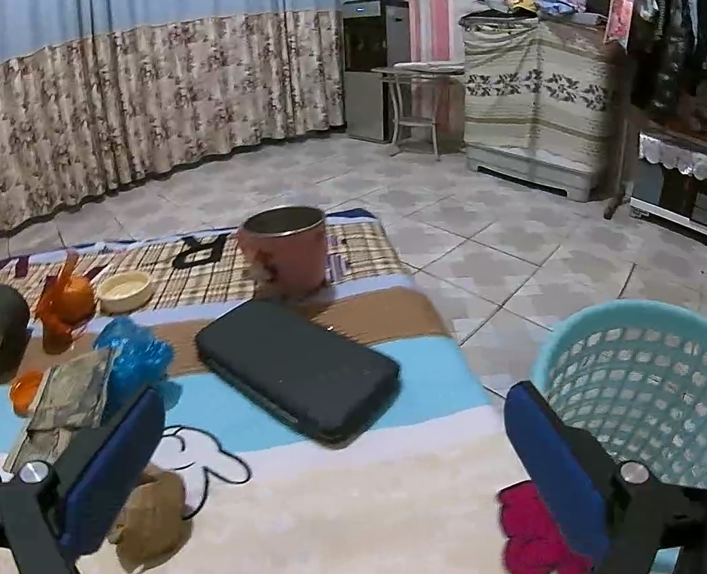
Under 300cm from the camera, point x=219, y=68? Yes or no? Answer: yes
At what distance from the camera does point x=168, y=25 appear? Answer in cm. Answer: 191.6cm
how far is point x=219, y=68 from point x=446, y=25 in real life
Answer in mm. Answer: 1510mm
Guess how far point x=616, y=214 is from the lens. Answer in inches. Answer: 66.6in
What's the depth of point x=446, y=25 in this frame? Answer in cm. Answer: 231.3cm
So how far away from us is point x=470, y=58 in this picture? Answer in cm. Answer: 188.2cm
